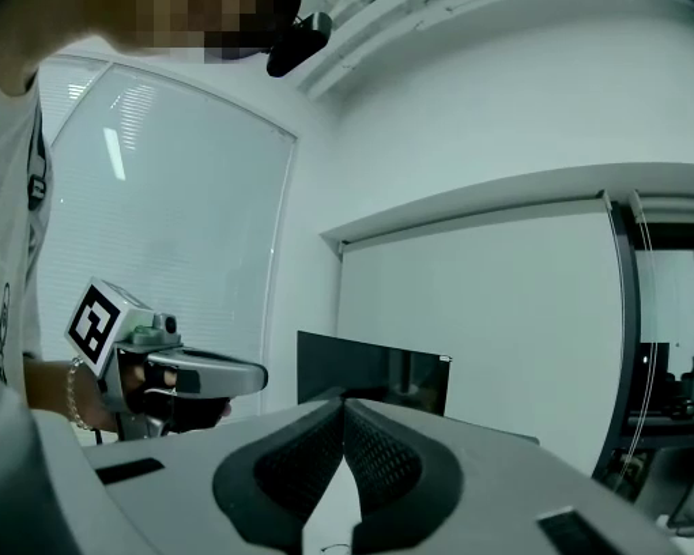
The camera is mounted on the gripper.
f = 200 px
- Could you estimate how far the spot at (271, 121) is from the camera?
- Approximately 1.11 meters
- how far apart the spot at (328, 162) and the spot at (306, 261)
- Approximately 0.77 meters
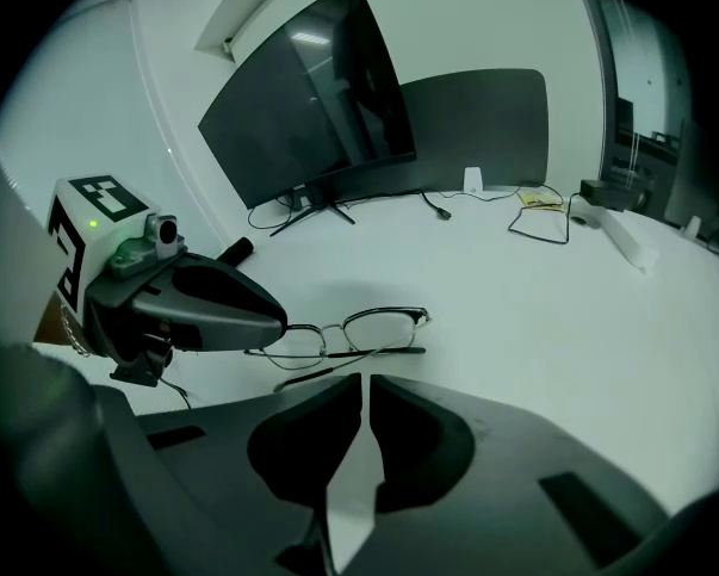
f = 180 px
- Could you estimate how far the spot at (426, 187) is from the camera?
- Approximately 0.40 meters
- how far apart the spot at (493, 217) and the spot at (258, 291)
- Approximately 0.35 meters
